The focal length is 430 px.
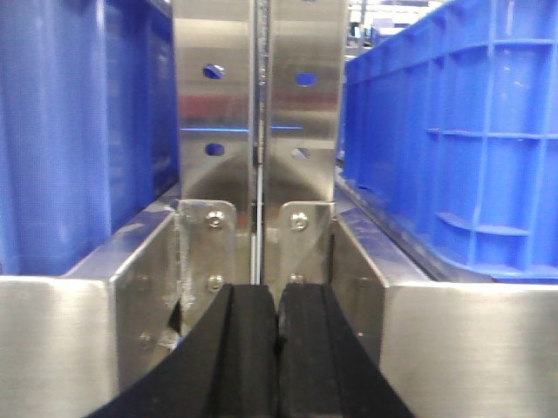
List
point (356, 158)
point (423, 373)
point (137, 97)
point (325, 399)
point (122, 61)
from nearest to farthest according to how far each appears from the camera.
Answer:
1. point (325, 399)
2. point (423, 373)
3. point (122, 61)
4. point (137, 97)
5. point (356, 158)

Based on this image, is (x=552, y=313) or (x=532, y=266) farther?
(x=532, y=266)

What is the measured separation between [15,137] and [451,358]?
22.5 cm

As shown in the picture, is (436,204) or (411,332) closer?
(411,332)

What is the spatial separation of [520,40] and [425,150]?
11.6cm

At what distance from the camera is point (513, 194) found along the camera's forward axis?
0.778ft

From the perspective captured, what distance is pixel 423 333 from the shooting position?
0.613 ft

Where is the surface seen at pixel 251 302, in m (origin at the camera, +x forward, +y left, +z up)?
(0.101, 0.004, -0.026)

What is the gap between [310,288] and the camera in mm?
103

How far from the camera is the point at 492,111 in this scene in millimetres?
238

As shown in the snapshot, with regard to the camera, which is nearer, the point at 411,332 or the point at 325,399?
the point at 325,399

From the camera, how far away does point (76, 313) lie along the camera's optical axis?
0.178 m

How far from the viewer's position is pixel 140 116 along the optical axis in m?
0.333

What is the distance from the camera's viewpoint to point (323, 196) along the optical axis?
0.303m

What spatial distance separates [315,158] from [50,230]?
0.165 meters

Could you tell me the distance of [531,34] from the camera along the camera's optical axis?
0.210m

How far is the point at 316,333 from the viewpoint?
0.087 meters

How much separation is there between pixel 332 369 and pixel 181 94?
0.715 ft

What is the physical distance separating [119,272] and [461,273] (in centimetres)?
19.1

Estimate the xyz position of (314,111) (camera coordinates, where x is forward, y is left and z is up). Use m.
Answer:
(0.277, -0.029, 0.051)

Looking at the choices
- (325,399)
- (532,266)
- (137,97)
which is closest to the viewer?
(325,399)

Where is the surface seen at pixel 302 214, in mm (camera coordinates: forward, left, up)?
(305, -24, -17)

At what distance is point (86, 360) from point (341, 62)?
0.207 metres
